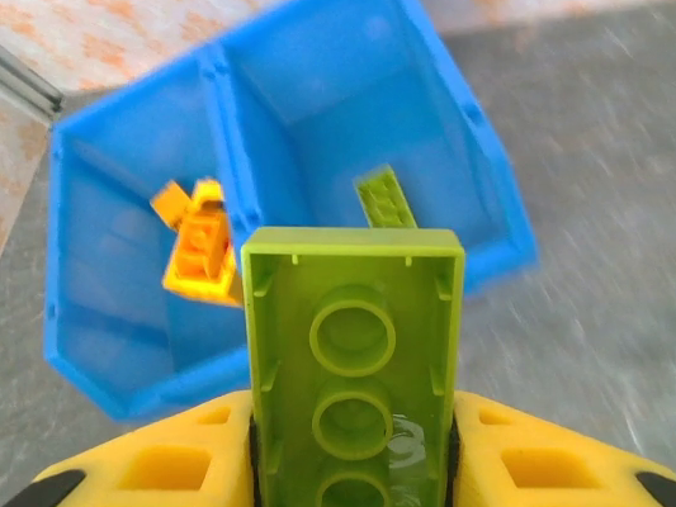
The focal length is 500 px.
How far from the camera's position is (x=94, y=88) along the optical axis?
0.633 metres

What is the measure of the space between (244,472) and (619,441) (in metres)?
0.290

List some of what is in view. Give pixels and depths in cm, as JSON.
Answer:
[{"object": "lime green brick", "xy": [353, 368], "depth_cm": 7.7}]

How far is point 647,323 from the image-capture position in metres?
0.300

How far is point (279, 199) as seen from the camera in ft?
1.125

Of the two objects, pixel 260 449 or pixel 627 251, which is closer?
pixel 260 449

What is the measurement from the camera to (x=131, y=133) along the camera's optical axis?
424 mm

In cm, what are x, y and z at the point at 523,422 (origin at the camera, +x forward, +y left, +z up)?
(7.8, -2.9, -2.7)

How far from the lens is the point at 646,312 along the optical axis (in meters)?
0.303

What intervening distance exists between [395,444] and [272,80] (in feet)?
1.232

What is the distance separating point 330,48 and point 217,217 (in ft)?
0.539

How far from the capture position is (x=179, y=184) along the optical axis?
47.8 centimetres

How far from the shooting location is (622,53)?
0.371 metres

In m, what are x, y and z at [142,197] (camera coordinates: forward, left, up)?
(0.469, 0.183, 0.053)

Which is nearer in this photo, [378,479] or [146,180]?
[378,479]

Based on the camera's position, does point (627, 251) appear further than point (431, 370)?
Yes

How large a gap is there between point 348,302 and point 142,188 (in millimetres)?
441

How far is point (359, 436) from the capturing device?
8.2cm
